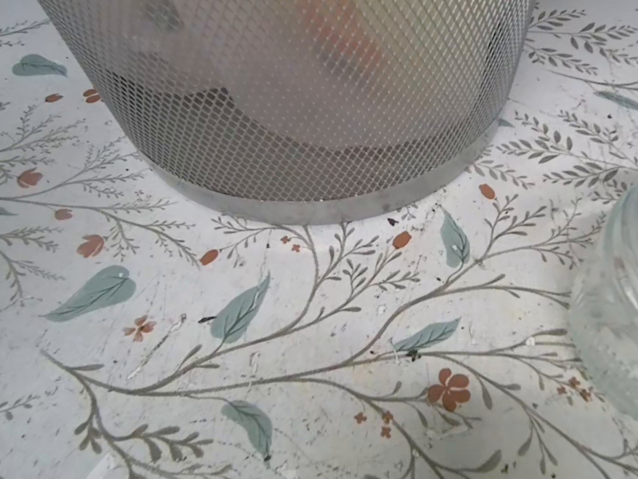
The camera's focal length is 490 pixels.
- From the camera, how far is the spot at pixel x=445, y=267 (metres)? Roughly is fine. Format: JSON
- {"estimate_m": 0.21}
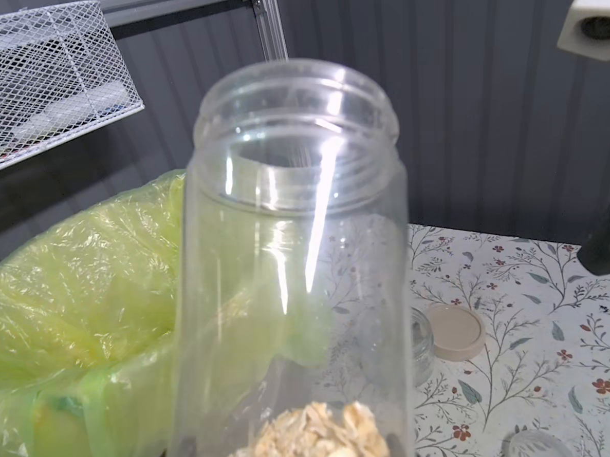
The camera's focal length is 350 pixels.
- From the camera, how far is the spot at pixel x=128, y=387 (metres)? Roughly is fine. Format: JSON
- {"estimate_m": 0.16}
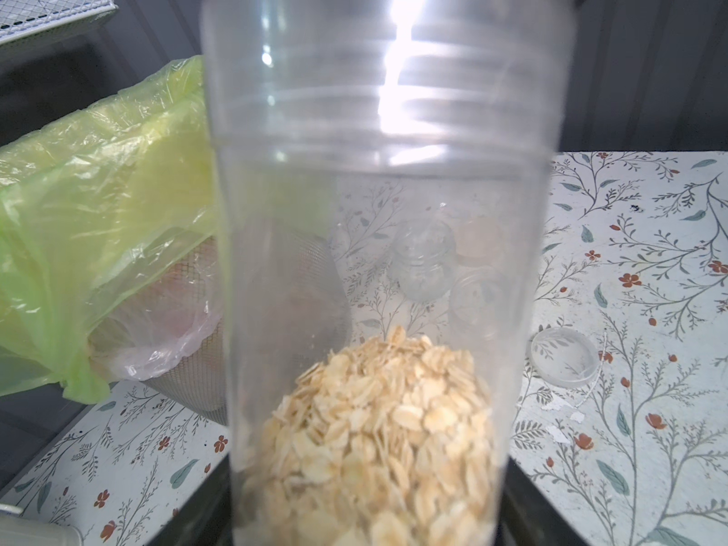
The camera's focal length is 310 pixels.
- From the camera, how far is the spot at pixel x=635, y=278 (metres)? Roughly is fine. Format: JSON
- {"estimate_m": 0.33}
